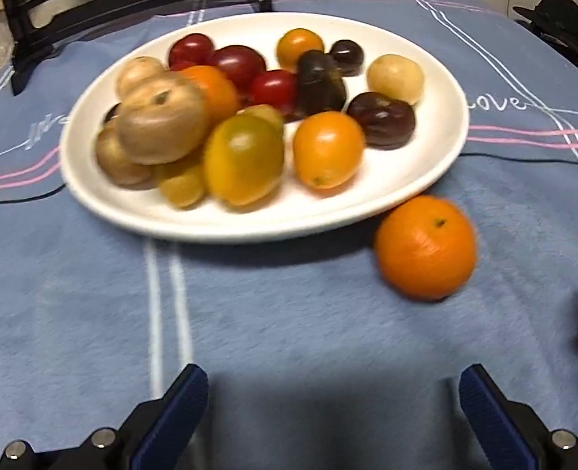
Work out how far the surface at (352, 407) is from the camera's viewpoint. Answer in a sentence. The camera is separated from the surface at (352, 407) by 11.5 cm.
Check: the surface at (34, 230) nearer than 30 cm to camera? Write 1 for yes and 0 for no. 1
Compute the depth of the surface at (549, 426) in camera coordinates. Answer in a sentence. The surface at (549, 426) is at a depth of 9.9 cm.
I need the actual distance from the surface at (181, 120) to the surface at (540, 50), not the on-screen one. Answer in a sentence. In the real scene, the surface at (181, 120) and the surface at (540, 50) are separated by 48.7 cm, point to point.
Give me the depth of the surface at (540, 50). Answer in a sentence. Seen from the camera, the surface at (540, 50) lies at a depth of 34.2 cm.
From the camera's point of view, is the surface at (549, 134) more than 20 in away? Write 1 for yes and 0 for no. 0
